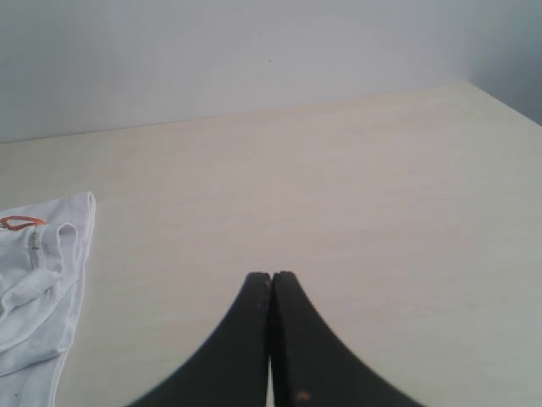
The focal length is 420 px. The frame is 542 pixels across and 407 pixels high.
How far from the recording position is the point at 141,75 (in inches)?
22.81

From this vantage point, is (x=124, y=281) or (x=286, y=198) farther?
(x=286, y=198)

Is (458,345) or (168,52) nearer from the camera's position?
(458,345)

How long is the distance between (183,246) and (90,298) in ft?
0.30

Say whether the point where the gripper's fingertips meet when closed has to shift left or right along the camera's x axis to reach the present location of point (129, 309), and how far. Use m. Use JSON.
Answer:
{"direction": "left", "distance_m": 0.115}

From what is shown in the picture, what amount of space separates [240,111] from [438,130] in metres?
0.28

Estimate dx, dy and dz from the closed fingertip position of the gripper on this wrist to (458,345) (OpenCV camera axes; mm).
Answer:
(132, 77, 173)

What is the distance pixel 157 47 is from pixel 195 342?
40.1 centimetres

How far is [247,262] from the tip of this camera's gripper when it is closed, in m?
0.26

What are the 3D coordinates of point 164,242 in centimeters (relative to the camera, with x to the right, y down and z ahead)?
(-10.3, 5.3, 40.9)

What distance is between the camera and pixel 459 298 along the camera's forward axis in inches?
12.83

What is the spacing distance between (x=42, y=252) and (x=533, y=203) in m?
0.47

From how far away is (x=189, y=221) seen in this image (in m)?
0.43

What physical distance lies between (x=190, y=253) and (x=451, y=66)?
0.50 m

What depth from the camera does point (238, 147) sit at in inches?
21.80

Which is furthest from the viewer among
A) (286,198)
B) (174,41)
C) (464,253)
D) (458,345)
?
(174,41)

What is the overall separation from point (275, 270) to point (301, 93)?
34.9cm

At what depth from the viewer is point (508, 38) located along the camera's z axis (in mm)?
633

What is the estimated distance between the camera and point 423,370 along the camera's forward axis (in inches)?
11.03

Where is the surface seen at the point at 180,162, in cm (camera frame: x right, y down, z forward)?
(-11.4, -3.3, 53.5)

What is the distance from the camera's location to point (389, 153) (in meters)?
0.51

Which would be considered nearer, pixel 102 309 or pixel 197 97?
pixel 102 309

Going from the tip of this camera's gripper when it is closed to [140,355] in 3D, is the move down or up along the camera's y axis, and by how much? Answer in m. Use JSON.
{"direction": "down", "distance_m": 0.091}

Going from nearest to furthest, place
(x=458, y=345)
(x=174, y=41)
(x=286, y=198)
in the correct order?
(x=458, y=345)
(x=286, y=198)
(x=174, y=41)

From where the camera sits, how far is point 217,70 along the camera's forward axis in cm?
59.3

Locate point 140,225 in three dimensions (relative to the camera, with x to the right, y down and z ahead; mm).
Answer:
(-135, 39, 434)

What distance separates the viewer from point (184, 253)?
1.293 feet
